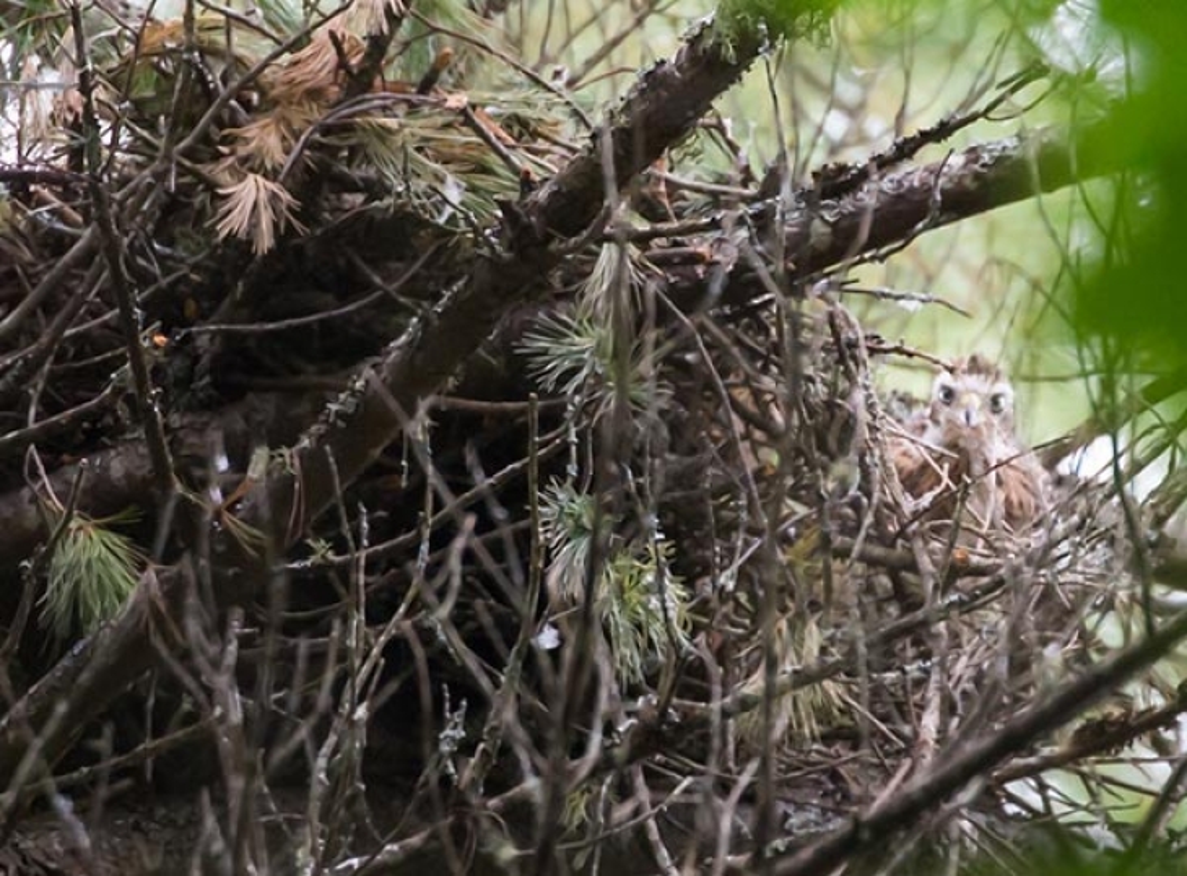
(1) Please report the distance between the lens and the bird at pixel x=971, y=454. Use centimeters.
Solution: 145.2
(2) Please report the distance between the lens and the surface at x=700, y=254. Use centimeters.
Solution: 120.6
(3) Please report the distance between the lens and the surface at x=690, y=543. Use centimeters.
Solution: 128.5
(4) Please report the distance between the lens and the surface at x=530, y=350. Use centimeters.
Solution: 122.5
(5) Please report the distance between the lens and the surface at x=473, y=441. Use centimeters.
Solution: 124.8
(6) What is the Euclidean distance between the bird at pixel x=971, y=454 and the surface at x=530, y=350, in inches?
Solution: 14.3
